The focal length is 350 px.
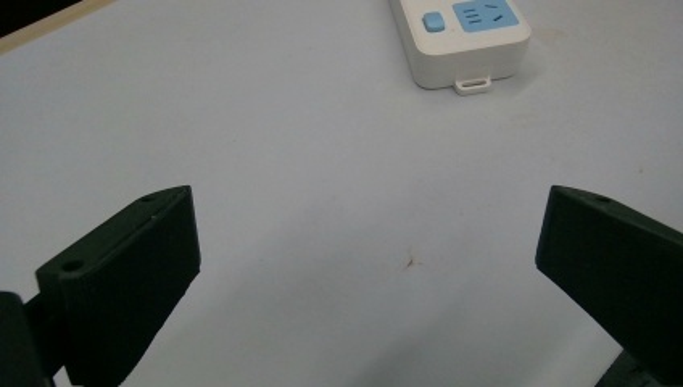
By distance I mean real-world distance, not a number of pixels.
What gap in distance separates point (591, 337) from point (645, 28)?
224 mm

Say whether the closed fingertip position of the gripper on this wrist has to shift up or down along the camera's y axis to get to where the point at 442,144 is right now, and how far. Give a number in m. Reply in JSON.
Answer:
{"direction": "up", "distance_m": 0.037}

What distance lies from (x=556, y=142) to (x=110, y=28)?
398 mm

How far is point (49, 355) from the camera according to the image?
0.179ft

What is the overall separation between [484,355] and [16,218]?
282 mm

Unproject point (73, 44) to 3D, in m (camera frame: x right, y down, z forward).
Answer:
(-0.255, -0.142, 0.329)

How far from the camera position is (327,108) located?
0.239 metres

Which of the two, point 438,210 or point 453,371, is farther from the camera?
point 438,210

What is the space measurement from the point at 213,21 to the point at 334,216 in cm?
24.2

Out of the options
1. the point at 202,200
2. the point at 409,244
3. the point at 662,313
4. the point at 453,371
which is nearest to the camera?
the point at 662,313

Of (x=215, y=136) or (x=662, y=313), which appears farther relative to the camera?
(x=215, y=136)

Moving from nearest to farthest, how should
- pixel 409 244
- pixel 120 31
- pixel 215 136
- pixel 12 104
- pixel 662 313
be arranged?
pixel 662 313 → pixel 409 244 → pixel 215 136 → pixel 12 104 → pixel 120 31

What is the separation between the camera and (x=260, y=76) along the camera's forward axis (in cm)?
26.7

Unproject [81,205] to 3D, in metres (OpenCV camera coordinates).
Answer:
(-0.166, 0.007, 0.221)

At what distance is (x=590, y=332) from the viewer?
0.481ft

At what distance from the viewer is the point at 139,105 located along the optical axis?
0.268 metres

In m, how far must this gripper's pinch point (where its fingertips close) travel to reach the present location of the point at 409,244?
0.072

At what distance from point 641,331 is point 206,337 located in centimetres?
16.3

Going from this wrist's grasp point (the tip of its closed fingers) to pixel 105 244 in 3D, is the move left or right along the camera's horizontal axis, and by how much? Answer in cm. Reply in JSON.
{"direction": "left", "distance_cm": 5.3}

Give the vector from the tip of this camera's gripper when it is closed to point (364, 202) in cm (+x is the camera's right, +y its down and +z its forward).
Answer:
(0.3, -0.3, 8.2)

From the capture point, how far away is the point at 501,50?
21.2 cm

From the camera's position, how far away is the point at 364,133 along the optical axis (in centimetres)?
22.3

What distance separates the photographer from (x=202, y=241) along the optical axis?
7.67 inches

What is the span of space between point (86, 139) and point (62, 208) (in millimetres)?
60

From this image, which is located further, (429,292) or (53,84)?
(53,84)

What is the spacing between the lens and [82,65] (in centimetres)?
30.8

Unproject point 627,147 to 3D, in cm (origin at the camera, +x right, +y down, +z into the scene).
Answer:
(15.8, -2.6, 19.2)
